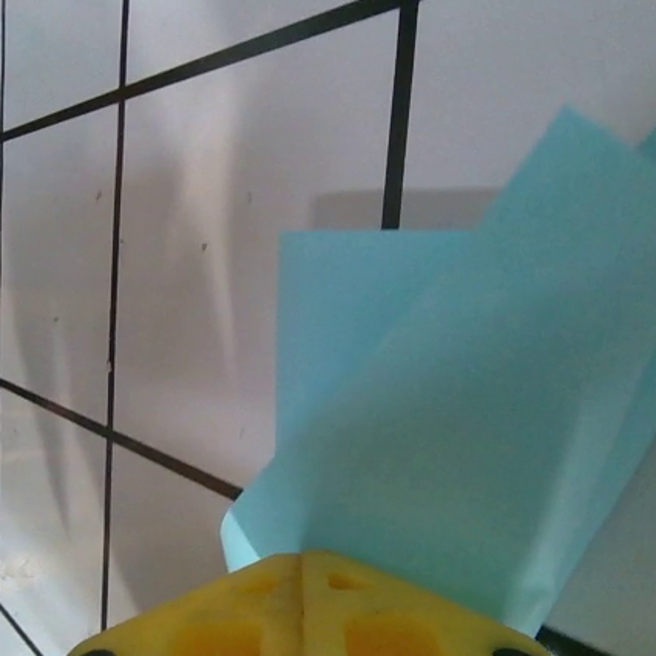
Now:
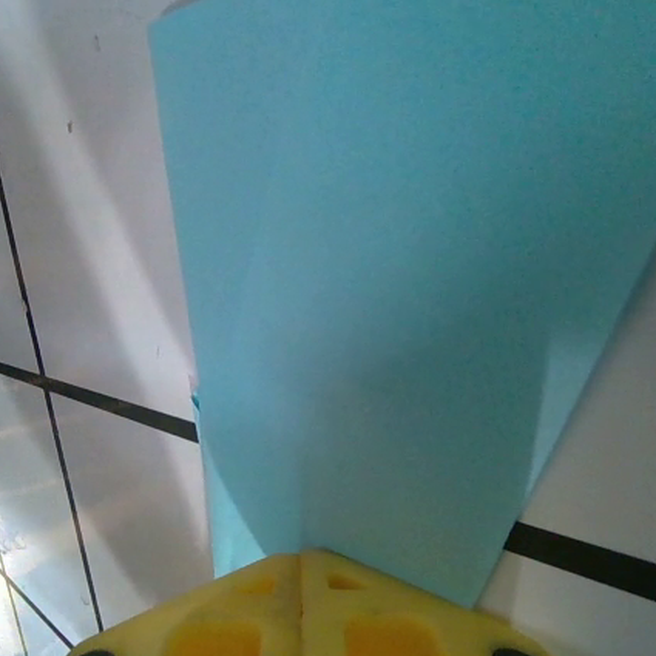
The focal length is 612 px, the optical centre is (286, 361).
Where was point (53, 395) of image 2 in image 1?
[115, 446]
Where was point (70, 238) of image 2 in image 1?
[177, 326]
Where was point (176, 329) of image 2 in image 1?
[264, 421]
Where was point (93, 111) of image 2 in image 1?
[230, 242]
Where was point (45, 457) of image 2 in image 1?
[87, 498]
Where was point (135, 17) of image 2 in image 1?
[289, 193]
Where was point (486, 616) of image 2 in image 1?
on the gripper
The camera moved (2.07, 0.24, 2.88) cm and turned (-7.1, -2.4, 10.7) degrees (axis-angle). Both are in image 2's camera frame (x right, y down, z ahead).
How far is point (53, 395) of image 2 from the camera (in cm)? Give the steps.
Same point in image 1: (115, 446)
Lens distortion: small
With the camera's turn undone = (115, 446) rotated by (7.1, 2.4, -10.7) degrees = (155, 397)
Shift in x = 155 - 53 = 102 px
Pixels from centre = 155 - 286 = -131 px
Depth = (focal length * move right - pixels from centre * move ahead) / shift = (612 * 2.07 - (-131) * 2.88) / 102 = (1266.84 - (-377.28)) / 102 = 1644.12 / 102 = 16.1 cm
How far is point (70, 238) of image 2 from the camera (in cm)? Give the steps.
Same point in image 1: (177, 326)
Lens distortion: small
With the camera's turn undone = (177, 326) rotated by (7.1, 2.4, -10.7) degrees = (190, 269)
Shift in x = 190 - 70 = 120 px
Pixels from centre = 190 - 286 = -96 px
Depth = (focal length * move right - pixels from centre * move ahead) / shift = (612 * 2.07 - (-96) * 2.88) / 120 = (1266.84 - (-276.48)) / 120 = 1543.32 / 120 = 12.9 cm
